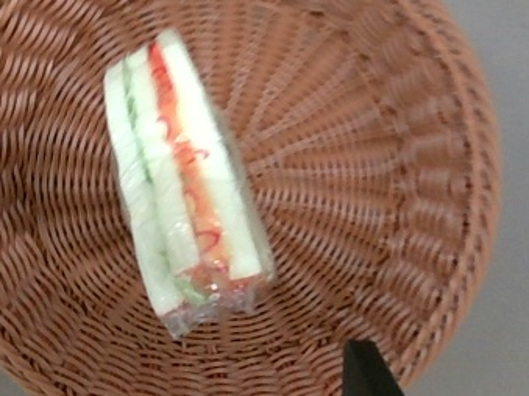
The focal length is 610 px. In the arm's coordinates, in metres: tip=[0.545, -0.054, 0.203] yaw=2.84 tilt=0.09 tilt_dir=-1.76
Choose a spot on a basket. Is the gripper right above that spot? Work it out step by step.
Basket: at (24, 240)
Where the gripper would land: (184, 276)
Error right in the picture: about -0.100 m
Error up in the picture: about -0.009 m, after correcting for the viewing angle (in raw pixels, the point is above the landing spot)
Picture right, in the arm's axes = (cos(yaw), sin(yaw)) = (cos(2.84), sin(2.84)) = (-0.955, 0.297)
Picture up, in the arm's axes = (-sin(yaw), cos(yaw)) = (-0.297, -0.955)
Move = error right * picture right + error up * picture up = -0.100 * (-0.955, 0.297) + (-0.009) * (-0.297, -0.955) = (0.098, -0.021) m
Target = tip + move = (0.545, -0.054) + (0.098, -0.021) = (0.643, -0.075) m
Length of the move = sqrt(0.098^2 + (-0.021)^2) = 0.100 m
Lined up (within 0.02 m)? 0.100 >= 0.02, so no
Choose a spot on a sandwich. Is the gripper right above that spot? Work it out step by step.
Sandwich: at (183, 184)
Where the gripper would land: (184, 276)
Error right in the picture: about -0.001 m
Error up in the picture: about 0.034 m
Picture right, in the arm's axes = (cos(yaw), sin(yaw)) = (cos(2.84), sin(2.84)) = (-0.955, 0.297)
Picture up, in the arm's axes = (-sin(yaw), cos(yaw)) = (-0.297, -0.955)
Move = error right * picture right + error up * picture up = -0.001 * (-0.955, 0.297) + 0.034 * (-0.297, -0.955) = (-0.009, -0.033) m
Target = tip + move = (0.545, -0.054) + (-0.009, -0.033) = (0.536, -0.087) m
Length of the move = sqrt((-0.009)^2 + (-0.033)^2) = 0.034 m
Lined up (within 0.02 m)? 0.034 >= 0.02, so no
